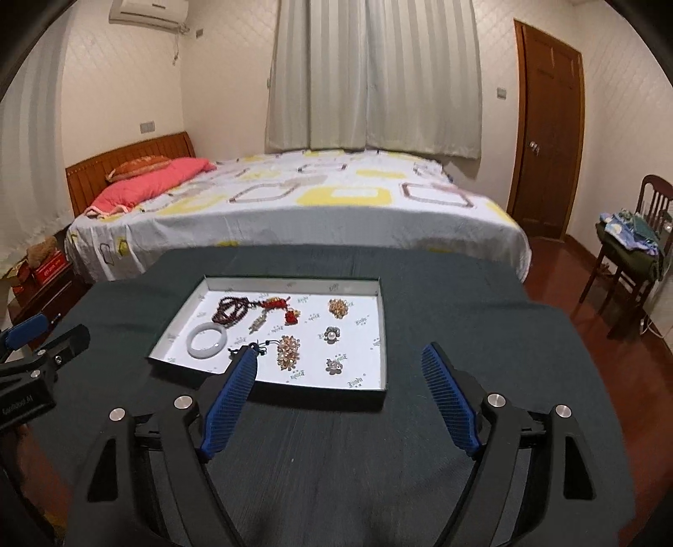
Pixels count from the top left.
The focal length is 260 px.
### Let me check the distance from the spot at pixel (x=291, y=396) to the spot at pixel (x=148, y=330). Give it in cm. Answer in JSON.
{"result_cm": 30.8}

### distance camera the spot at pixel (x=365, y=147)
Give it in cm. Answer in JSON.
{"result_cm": 176.0}

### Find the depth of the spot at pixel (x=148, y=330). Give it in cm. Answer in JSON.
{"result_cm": 36.4}

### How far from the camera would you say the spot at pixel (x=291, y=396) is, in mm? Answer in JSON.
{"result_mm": 271}

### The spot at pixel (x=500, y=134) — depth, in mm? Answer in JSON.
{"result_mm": 1534}

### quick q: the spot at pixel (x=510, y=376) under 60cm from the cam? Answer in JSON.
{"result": true}

